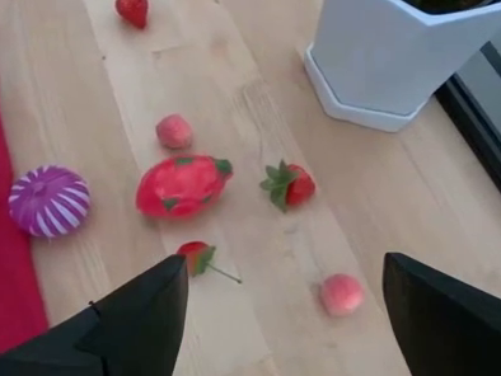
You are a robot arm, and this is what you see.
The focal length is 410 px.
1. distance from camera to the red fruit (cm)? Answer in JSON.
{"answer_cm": 30.4}
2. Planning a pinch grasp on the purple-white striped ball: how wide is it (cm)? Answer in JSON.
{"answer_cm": 5.5}
